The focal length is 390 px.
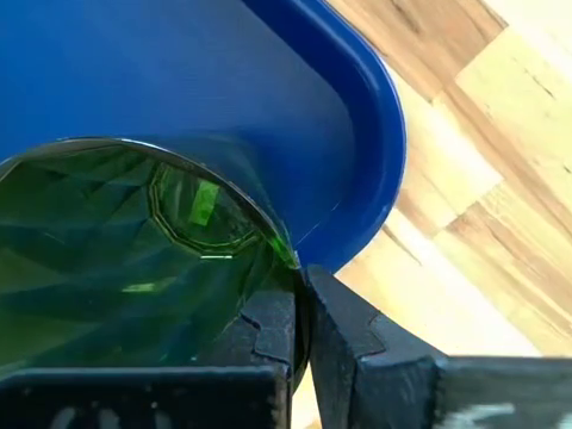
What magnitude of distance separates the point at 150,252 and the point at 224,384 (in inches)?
4.87

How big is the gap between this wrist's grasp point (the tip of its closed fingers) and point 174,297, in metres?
0.06

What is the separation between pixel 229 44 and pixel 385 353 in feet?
0.60

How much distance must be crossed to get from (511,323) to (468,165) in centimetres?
8.3

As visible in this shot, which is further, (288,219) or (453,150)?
(288,219)

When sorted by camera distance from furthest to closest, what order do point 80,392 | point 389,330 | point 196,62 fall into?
point 196,62 → point 389,330 → point 80,392

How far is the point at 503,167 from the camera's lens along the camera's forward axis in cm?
18.5

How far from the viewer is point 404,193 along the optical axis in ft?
0.65

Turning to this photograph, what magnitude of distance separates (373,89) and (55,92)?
0.19 metres

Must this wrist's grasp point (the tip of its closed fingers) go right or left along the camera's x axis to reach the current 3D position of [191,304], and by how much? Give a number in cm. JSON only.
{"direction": "left", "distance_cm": 3.8}

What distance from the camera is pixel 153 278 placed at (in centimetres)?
14.3

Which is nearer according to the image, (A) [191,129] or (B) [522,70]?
(B) [522,70]

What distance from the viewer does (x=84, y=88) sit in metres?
0.22

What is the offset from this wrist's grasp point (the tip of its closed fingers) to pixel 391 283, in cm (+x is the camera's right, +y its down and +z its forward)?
(5.2, 1.7, 9.9)

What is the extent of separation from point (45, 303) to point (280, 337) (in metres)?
0.09

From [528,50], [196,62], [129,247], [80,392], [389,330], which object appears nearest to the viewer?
[80,392]

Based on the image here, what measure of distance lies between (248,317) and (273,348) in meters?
0.01

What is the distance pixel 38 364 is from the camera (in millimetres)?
109

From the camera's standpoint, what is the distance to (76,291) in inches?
5.00

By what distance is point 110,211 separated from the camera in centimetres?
14.1

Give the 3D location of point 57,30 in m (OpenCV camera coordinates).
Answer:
(-0.135, -0.109, 0.218)

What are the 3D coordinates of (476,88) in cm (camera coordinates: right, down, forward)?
(8.6, -5.7, 18.0)

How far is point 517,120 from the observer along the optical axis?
0.18 metres

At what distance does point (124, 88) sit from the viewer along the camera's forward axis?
0.713ft

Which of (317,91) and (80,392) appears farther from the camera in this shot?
(317,91)

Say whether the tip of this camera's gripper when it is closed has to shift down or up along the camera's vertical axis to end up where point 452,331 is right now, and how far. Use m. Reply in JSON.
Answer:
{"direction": "down", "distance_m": 0.043}

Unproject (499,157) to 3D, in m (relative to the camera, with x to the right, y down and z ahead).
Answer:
(0.098, -0.026, 0.184)
